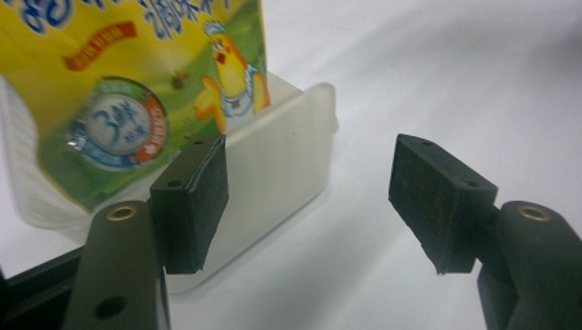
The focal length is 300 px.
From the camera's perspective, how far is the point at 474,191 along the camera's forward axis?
73 mm

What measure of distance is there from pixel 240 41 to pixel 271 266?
13.1cm

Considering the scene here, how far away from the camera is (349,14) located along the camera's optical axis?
0.42 m

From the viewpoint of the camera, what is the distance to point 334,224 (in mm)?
187

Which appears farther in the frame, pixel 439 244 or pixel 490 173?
pixel 490 173

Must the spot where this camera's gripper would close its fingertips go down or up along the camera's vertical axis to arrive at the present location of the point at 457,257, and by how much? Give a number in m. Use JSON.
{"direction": "down", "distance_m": 0.022}

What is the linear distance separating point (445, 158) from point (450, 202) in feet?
0.06

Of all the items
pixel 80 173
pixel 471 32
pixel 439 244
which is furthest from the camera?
pixel 471 32

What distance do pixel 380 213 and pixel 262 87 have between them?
11.2 centimetres

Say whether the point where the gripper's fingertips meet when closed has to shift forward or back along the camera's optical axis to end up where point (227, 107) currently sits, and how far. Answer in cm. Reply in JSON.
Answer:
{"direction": "forward", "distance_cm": 5.6}

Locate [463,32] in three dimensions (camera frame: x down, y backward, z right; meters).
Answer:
(-0.155, -0.345, 0.201)

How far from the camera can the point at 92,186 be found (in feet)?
0.45

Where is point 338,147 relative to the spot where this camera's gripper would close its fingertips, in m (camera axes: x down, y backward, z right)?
(-0.016, -0.122, 0.027)

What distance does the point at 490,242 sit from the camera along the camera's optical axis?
0.07 meters

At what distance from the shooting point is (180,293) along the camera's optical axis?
0.549 ft

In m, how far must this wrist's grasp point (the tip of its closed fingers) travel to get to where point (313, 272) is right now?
0.08

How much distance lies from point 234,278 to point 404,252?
3.87 inches

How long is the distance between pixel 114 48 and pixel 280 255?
0.13 meters

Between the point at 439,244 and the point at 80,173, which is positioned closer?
the point at 439,244

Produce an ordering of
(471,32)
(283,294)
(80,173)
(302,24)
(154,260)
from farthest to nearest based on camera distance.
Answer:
(302,24) > (471,32) > (283,294) > (80,173) > (154,260)

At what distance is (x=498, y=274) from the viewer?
65 mm

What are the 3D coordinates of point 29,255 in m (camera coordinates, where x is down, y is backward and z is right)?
(0.060, -0.197, -0.175)

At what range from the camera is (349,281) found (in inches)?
6.36

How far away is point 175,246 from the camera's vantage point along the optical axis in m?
0.08

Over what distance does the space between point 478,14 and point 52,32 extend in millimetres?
442

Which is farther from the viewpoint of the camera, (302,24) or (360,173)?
(302,24)

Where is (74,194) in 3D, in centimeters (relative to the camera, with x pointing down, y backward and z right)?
(1.3, -13.3, -9.7)
